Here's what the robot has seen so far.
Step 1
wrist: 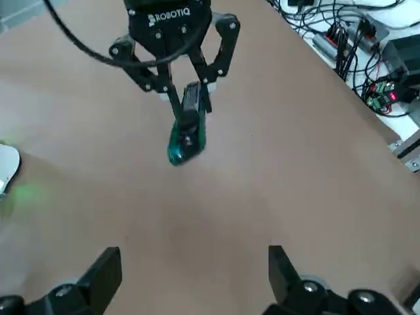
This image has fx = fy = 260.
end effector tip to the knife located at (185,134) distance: 0.138 metres.
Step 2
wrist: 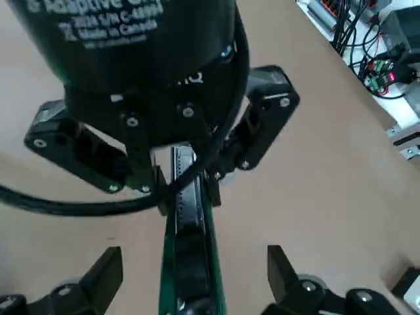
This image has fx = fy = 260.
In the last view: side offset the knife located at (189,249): Left 0.003 metres.
